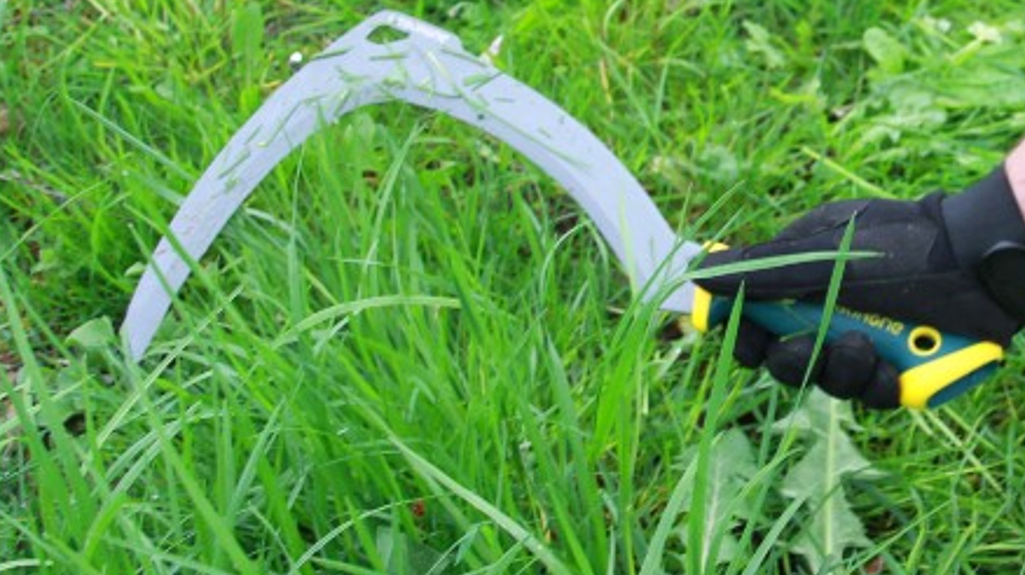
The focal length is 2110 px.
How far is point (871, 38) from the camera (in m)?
1.255
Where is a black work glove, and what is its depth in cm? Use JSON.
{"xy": [897, 281], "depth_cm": 103.2}
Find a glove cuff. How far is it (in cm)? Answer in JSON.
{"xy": [1007, 251], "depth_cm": 100.6}
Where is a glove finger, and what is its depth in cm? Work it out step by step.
Location: (764, 276)
Edges: (693, 276), (831, 272)
Apparent size = √((831 − 693)² + (276 − 272)²) = 138 px
True size ≈ 6.8 cm
Distance from the camera = focal length × true size / apparent size = 2110 × 6.8 / 138 = 104.0 cm
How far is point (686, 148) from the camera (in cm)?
122.1
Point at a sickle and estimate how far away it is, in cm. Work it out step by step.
Location: (431, 87)
Edges: (207, 171), (609, 153)
Apparent size = √((609 − 207)² + (171 − 153)²) = 402 px
True size ≈ 21.4 cm
Distance from the camera = focal length × true size / apparent size = 2110 × 21.4 / 402 = 112.3 cm
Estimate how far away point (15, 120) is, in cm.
121.8
